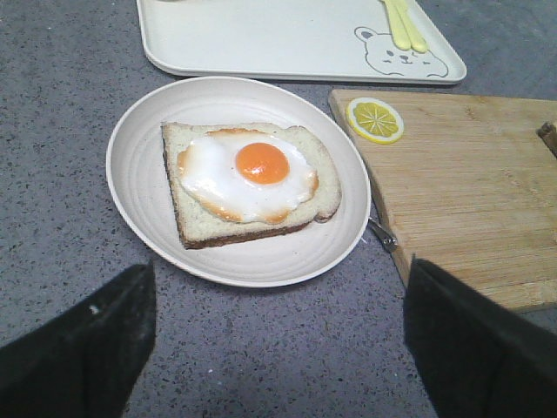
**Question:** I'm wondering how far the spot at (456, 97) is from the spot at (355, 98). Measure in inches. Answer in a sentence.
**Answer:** I get 5.3 inches.

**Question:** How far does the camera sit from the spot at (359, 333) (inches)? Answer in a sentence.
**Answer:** Its depth is about 11.5 inches.

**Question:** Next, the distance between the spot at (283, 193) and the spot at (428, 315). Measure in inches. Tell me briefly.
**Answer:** 9.0 inches or so.

